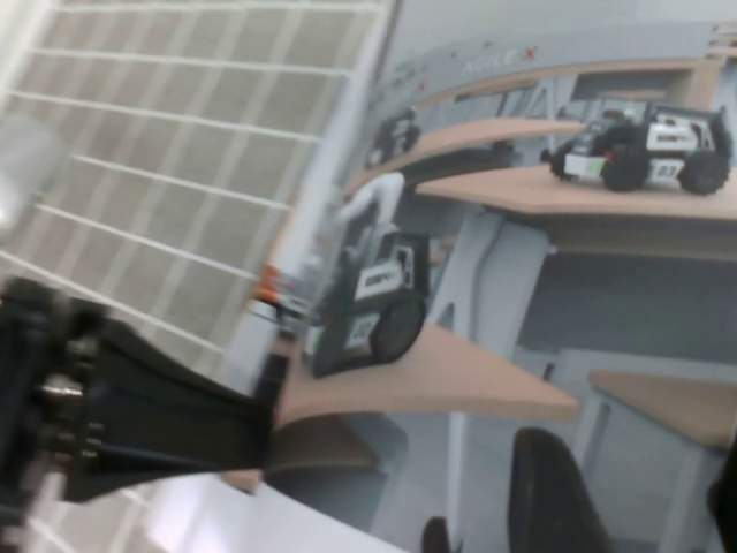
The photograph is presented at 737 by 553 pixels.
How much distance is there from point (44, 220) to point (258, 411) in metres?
0.264

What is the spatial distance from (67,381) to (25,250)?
0.261m

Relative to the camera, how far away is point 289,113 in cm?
36.4

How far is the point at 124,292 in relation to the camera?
381 mm

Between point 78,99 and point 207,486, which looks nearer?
point 207,486

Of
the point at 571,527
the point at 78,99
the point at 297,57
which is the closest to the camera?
the point at 571,527

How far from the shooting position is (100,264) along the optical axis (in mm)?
401

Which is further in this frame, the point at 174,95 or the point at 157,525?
the point at 174,95

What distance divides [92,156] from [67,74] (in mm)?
97

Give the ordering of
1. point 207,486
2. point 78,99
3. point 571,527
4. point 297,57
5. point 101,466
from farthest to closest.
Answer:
1. point 78,99
2. point 297,57
3. point 207,486
4. point 101,466
5. point 571,527

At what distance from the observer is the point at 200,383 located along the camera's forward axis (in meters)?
0.247

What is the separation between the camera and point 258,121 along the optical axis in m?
0.375

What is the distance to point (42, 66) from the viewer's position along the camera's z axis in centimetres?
52.6

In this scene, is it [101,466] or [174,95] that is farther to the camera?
[174,95]

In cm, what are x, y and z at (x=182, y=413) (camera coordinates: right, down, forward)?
(-6.4, 4.2, 24.3)

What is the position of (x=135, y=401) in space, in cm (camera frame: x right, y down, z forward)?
(-7.7, 3.6, 23.3)

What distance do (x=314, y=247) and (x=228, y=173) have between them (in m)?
0.095

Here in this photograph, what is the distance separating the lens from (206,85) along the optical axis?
41.0 cm

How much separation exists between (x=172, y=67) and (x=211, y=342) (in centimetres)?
19.8

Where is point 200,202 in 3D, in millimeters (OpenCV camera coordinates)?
(-89, -48, 376)

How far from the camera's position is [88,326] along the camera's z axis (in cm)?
23.6

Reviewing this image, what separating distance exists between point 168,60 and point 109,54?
67 millimetres

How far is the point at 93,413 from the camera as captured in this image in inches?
8.85
